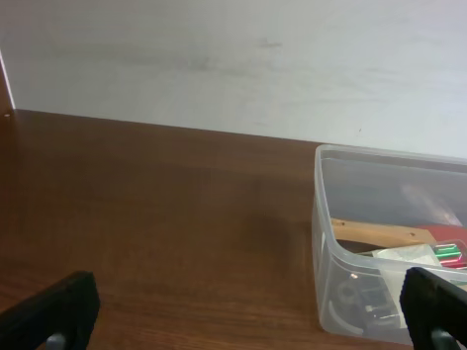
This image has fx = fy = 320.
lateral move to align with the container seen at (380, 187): right: 5.9 in
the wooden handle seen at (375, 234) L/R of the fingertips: right
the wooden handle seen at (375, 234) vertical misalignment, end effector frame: down: 5.6 in
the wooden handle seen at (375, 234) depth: 13.8 in
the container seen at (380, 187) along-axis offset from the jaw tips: 10.3 in
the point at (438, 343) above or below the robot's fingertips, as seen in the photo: below
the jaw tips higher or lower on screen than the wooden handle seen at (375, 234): lower
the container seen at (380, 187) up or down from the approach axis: down
